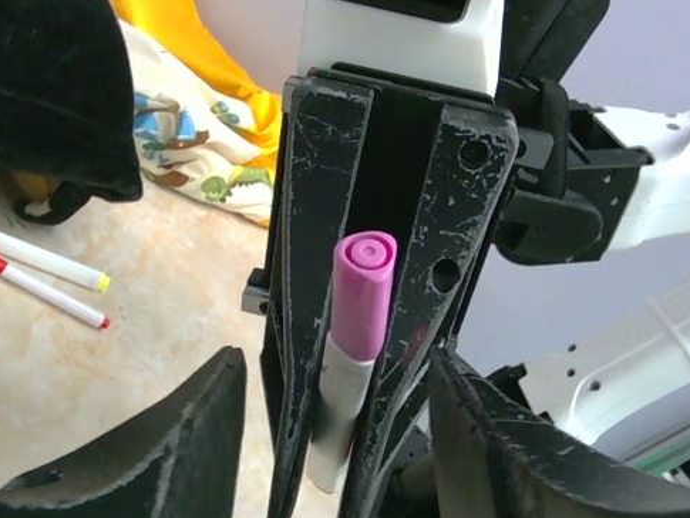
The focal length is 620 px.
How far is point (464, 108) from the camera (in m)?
0.167
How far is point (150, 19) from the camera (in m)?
0.678
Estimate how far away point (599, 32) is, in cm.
64.6
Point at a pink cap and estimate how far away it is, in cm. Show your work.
Position in the image: (364, 251)
Endpoints: (334, 293), (390, 298)
Span in pixels = √((390 − 334)² + (298 − 293)²) = 56 px
Actual span ≈ 1.1 cm
Distance = focal length × actual span / span in pixels = 620 × 1.1 / 56 = 12.2 cm
